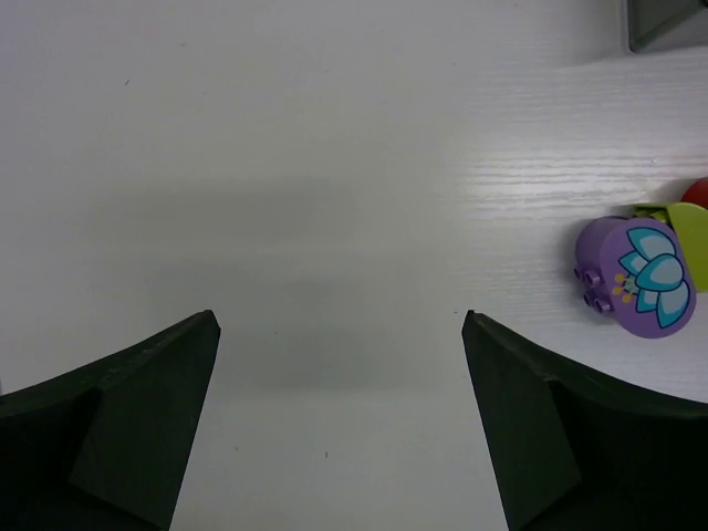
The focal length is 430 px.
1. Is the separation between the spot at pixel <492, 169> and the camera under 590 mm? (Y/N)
Y
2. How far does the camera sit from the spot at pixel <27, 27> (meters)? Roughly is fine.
Around 0.26 m
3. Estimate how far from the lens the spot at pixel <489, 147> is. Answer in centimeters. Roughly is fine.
Around 24 cm
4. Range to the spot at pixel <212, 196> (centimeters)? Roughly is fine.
Around 27 cm
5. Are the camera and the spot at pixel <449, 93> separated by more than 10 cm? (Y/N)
Y
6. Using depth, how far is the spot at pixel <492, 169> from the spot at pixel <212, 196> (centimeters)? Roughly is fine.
Around 17 cm
